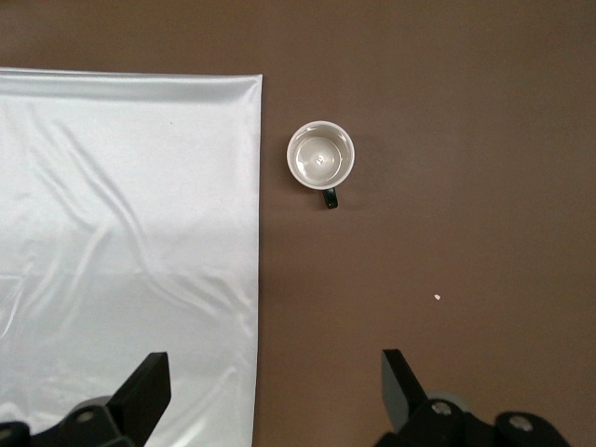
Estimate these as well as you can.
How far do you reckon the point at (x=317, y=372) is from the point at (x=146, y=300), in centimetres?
32.1 centimetres.
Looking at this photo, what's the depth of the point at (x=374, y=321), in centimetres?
61.3 centimetres.
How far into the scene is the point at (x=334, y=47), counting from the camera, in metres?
0.573 metres.
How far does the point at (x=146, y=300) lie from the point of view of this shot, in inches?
24.5 inches.
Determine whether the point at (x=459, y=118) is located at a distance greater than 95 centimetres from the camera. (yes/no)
No.
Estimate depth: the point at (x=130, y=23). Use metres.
0.578 metres.
